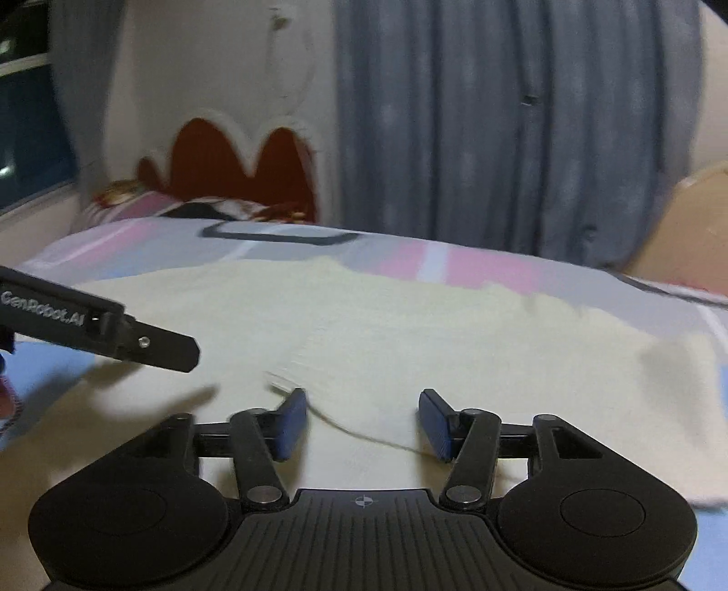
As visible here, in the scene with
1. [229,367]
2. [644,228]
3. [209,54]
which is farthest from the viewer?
[209,54]

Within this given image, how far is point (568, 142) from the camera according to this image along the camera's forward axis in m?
0.826

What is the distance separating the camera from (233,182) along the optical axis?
1412 millimetres

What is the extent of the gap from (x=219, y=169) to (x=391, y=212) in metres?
0.885

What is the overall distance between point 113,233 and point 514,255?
2.105 ft

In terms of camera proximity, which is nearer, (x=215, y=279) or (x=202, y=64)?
(x=215, y=279)

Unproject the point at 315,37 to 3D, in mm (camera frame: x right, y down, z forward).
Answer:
(-199, -1138, 1029)

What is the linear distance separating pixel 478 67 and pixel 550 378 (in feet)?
3.670

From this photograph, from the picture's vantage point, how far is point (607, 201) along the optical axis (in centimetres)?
83.3

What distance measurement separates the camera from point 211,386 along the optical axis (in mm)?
187

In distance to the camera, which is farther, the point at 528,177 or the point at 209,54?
the point at 209,54

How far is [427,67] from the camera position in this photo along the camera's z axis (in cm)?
88.1

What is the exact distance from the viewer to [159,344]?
4.77 inches

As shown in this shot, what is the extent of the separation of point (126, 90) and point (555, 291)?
2400 mm

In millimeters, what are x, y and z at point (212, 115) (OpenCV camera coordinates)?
(-733, -970, 1312)

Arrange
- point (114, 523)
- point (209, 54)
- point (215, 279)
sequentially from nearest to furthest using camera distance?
point (114, 523)
point (215, 279)
point (209, 54)

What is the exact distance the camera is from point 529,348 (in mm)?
205

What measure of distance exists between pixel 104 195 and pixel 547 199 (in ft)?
6.367

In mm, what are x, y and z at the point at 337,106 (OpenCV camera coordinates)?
(-103, -824, 1149)

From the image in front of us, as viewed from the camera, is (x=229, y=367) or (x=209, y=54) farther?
(x=209, y=54)

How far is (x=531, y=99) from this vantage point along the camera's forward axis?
839 millimetres

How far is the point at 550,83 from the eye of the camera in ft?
2.527

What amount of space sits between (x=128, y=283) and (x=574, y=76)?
124.1 cm
